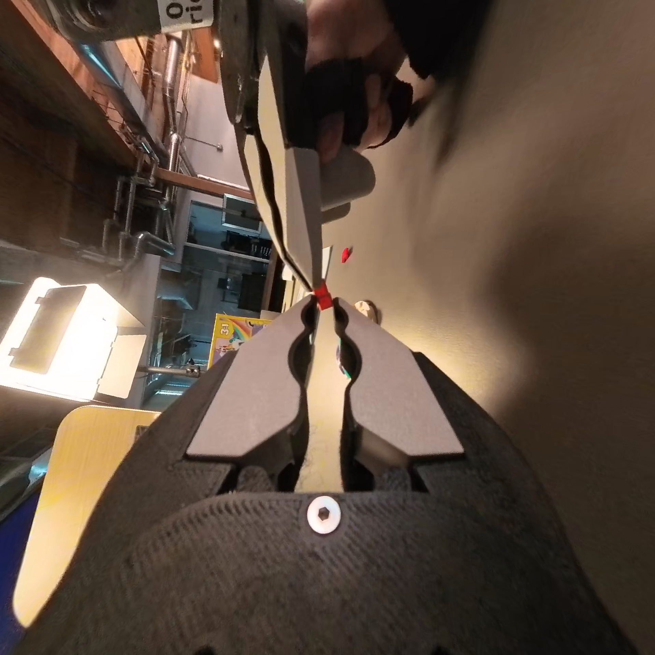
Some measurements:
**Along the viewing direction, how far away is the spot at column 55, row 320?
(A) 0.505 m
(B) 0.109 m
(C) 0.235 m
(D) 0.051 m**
(A) 0.505 m

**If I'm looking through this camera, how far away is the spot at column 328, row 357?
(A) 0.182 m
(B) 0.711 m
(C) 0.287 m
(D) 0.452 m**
(C) 0.287 m

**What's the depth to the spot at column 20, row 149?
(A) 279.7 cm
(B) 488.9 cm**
(A) 279.7 cm

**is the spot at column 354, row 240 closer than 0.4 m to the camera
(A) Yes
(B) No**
(A) Yes

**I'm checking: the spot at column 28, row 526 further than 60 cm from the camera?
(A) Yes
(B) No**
(A) Yes

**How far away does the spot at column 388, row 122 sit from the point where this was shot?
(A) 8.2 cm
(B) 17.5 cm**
(B) 17.5 cm

